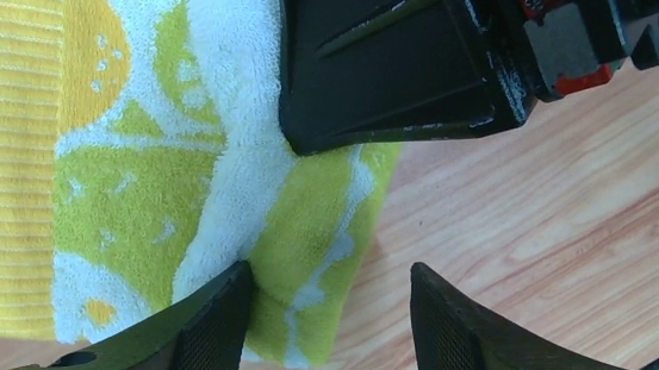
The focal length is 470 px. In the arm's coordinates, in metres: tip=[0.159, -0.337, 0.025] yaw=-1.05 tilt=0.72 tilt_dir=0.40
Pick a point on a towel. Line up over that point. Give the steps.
Towel: at (141, 170)
Spot straight below the gripper: (327, 280)
Gap right in the picture ≈ -0.058 m
Gap up in the picture ≈ 0.034 m
Picture right, in the arm's axes = (cos(yaw), sin(yaw)) = (cos(-1.05), sin(-1.05)) = (0.498, -0.867)
Picture up, in the arm's axes = (-sin(yaw), cos(yaw)) = (0.867, 0.498)
Move = gap right · picture right + gap up · picture up = -0.058 · (0.498, -0.867) + 0.034 · (0.867, 0.498) = (0.001, 0.067) m
Target = tip + move = (0.159, -0.337) + (0.001, 0.067) = (0.160, -0.270) m
Length of the move = √(0.001² + 0.067²) = 0.067 m
Lined up to begin with (within 0.02 m)? 0.067 ≥ 0.02, so no
